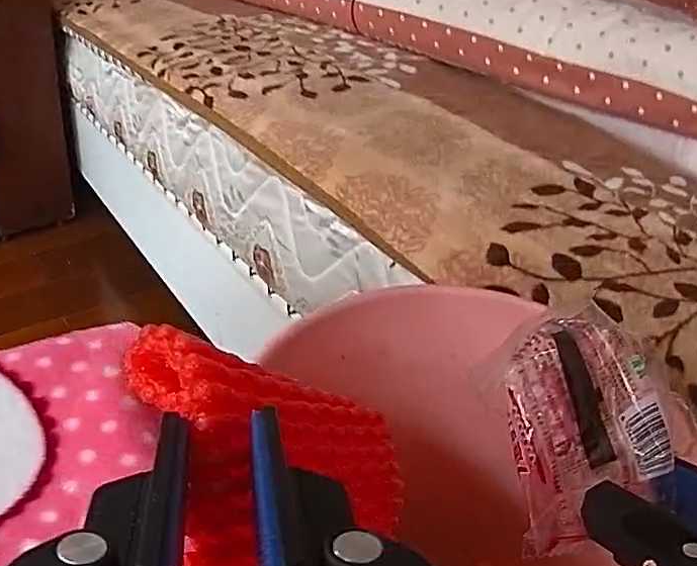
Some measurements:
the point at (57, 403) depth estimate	0.27 meters.
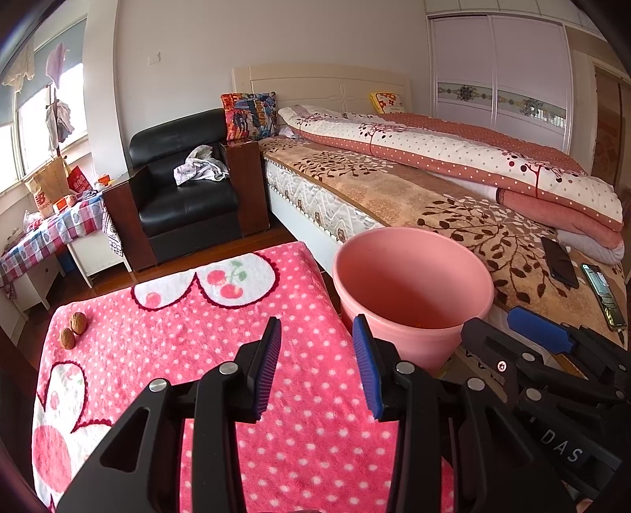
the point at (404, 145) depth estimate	0.69 meters.
